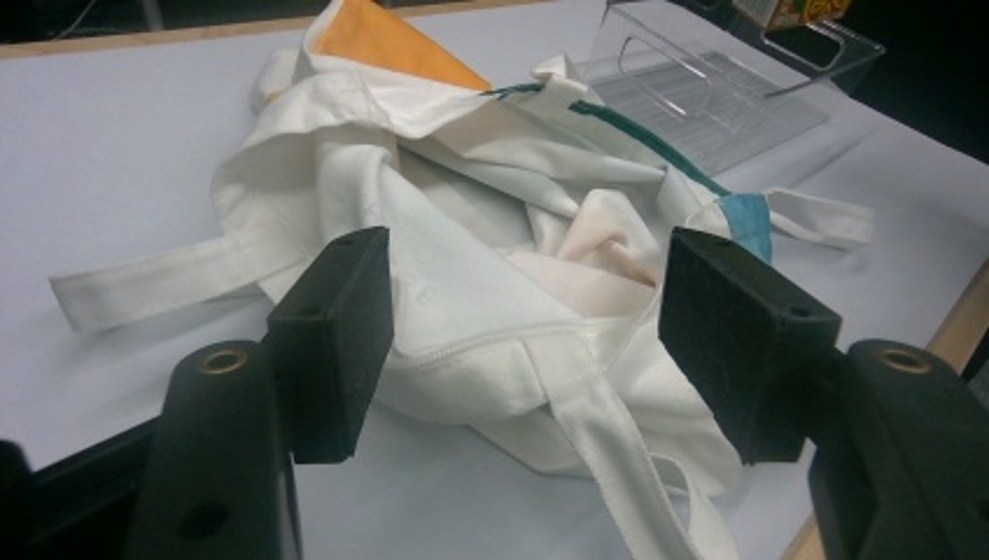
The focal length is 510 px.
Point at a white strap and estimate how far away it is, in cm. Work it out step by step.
Position in the image: (110, 297)
Opposite edges: (172, 250), (185, 305)
Size in the image = √((185 − 172)² + (305 − 250)²) = 57 px
Physical size ≈ 2.2 cm
Depth = focal length × physical size / size in the image = 510 × 2.2 / 57 = 19.7 cm
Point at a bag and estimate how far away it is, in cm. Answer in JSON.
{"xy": [530, 197], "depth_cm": 31.8}
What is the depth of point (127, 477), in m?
0.065
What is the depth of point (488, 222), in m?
0.318
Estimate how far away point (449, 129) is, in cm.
29.8
